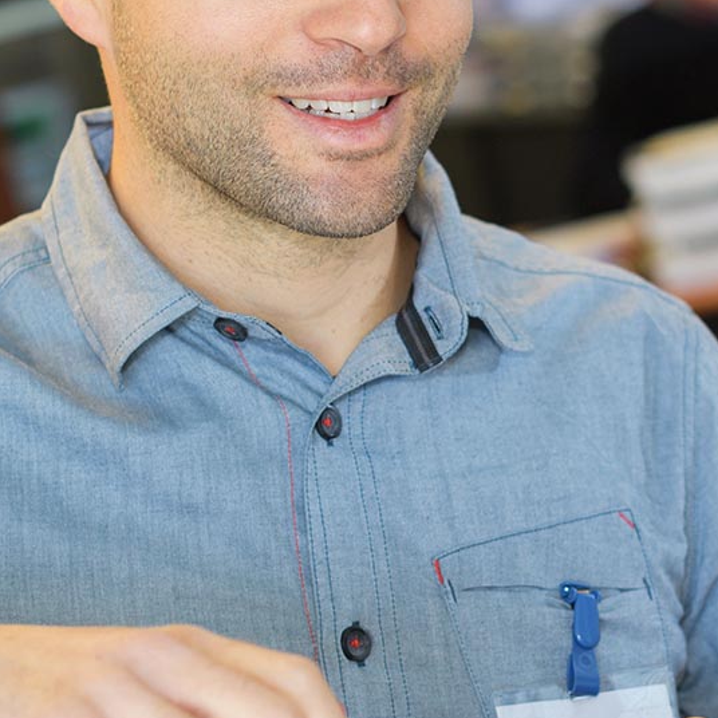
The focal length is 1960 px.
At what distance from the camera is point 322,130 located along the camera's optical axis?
53.0 inches

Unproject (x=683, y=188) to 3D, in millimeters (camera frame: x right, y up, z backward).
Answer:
(595, 313, -3574)

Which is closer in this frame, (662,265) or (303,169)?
(303,169)

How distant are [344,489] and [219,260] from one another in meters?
0.22

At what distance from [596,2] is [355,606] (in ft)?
15.9

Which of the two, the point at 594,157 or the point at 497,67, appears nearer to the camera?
the point at 594,157

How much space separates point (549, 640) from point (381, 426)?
181mm

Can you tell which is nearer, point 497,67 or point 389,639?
point 389,639

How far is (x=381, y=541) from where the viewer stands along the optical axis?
4.20 ft

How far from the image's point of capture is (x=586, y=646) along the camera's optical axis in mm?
1291

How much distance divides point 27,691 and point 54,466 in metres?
0.40

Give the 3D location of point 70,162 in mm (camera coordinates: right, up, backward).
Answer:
(-209, 142, -1433)

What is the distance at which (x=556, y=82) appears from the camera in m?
5.78

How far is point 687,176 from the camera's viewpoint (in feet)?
11.7

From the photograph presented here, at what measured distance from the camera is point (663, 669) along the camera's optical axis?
1.31m

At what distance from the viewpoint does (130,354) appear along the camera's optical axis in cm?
129

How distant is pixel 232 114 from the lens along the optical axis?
135 centimetres

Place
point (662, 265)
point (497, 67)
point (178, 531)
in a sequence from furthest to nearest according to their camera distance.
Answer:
1. point (497, 67)
2. point (662, 265)
3. point (178, 531)

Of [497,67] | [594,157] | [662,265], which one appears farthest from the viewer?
[497,67]

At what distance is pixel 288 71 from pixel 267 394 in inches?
8.7

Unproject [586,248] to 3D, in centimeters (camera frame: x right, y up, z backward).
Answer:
(45, 22, -385)

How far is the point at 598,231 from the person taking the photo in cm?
405

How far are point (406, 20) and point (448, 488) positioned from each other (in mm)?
331
